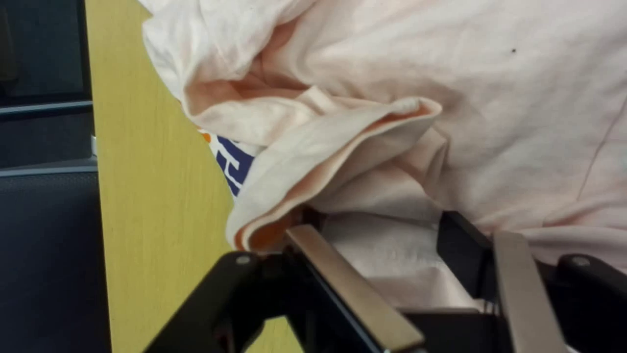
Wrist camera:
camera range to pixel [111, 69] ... 11 inches
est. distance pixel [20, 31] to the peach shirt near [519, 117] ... 114 inches
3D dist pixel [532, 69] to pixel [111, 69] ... 11 inches
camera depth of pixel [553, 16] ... 5 inches
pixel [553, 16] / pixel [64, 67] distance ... 98 inches
